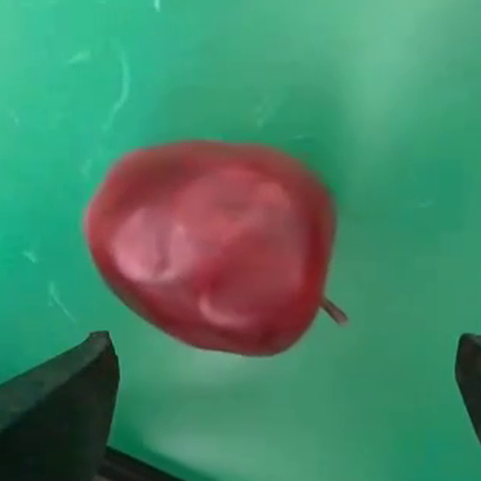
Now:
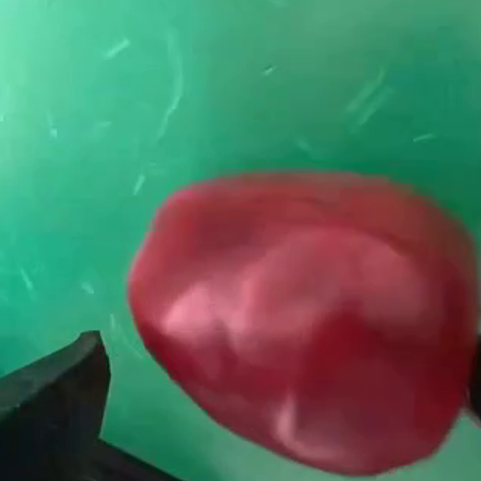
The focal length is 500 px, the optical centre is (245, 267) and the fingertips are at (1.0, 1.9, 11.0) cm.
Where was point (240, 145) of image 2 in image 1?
[172, 137]
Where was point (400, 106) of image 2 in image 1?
[287, 113]
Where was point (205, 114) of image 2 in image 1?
[145, 111]
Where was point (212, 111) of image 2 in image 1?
[151, 109]
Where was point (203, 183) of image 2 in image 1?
[146, 152]
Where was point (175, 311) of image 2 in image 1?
[124, 231]
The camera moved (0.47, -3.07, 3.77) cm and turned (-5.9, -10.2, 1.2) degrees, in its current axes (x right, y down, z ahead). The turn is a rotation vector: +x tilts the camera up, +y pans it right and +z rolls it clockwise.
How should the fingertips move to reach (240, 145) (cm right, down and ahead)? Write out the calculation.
Match in image 1: (172, 137)
Lens distortion: small
With the camera's turn undone = (172, 137) rotated by (5.9, 10.2, -1.2) degrees = (257, 83)
Disparity in y = 83 − 145 = -62 px
Pixels from centre = 83 − 267 = -184 px
Depth = (focal length × move down − pixels from centre × move ahead) / disparity = (500 × (-3.07) − (-184) × 3.77) / (-62) = (-1535 − (-693.68)) / (-62) = -841.32 / (-62) = 13.6 cm
Right of the camera = (x − centre x) × depth / focal length = (240 − 245) × 13.6 / 500 = -0.1 cm
Down from the camera = (y − centre y) × depth / focal length = (145 − 267) × 13.6 / 500 = -3.3 cm
From the fingertips = (right, down, depth) − fingertips = (-0.1, -3.3, 13.6) − (1.0, 1.9, 11.0) = (-1.1, -5.2, 2.6) cm
If I closed now, would that point be between the fingertips? no
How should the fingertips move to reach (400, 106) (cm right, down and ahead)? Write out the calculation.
Match in image 1: (287, 113)
Lens distortion: small
With the camera's turn undone = (287, 113) rotated by (5.9, 10.2, -1.2) degrees = (378, 47)
Disparity in y = 47 − 106 = -59 px
Pixels from centre = 47 − 267 = -220 px
Depth = (focal length × move down − pixels from centre × move ahead) / disparity = (500 × (-3.07) − (-220) × 3.77) / (-59) = (-1535 − (-829.4)) / (-59) = -705.6 / (-59) = 12.0 cm
Right of the camera = (x − centre x) × depth / focal length = (400 − 245) × 12.0 / 500 = 3.7 cm
Down from the camera = (y − centre y) × depth / focal length = (106 − 267) × 12.0 / 500 = -3.9 cm
From the fingertips = (right, down, depth) − fingertips = (3.7, -3.9, 12.0) − (1.0, 1.9, 11.0) = (2.7, -5.8, 1.0) cm
If I closed now, would that point be between the fingertips? no
